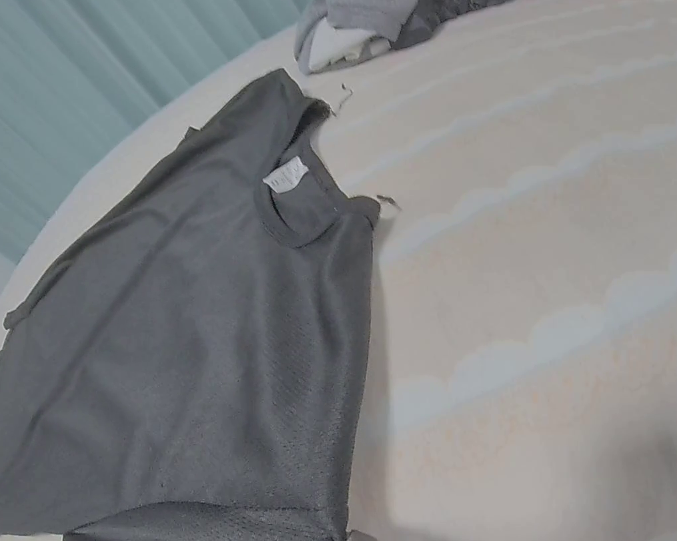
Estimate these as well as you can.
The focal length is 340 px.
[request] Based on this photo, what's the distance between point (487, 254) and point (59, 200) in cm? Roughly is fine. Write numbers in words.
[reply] two hundred forty centimetres
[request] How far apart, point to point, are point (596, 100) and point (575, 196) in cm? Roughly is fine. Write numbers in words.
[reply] ten centimetres
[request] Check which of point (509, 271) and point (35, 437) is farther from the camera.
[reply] point (35, 437)
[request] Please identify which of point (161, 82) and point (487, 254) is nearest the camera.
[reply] point (487, 254)
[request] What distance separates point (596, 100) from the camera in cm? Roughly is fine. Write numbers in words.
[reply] eighteen centimetres
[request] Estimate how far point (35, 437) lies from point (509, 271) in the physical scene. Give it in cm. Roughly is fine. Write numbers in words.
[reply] thirty-five centimetres
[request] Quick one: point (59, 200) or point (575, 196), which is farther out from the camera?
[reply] point (59, 200)
